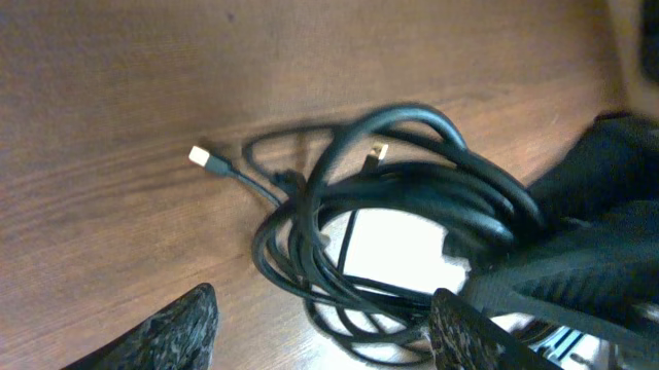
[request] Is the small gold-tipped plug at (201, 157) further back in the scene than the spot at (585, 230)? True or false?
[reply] true
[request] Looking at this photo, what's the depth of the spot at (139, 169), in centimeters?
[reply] 25 centimeters.
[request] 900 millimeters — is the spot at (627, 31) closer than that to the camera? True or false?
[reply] true
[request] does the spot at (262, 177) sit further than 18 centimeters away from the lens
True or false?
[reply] true
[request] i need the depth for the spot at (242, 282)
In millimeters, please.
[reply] Estimated at 278 millimeters.
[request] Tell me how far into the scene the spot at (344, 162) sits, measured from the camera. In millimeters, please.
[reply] The spot at (344, 162) sits about 331 millimeters away.
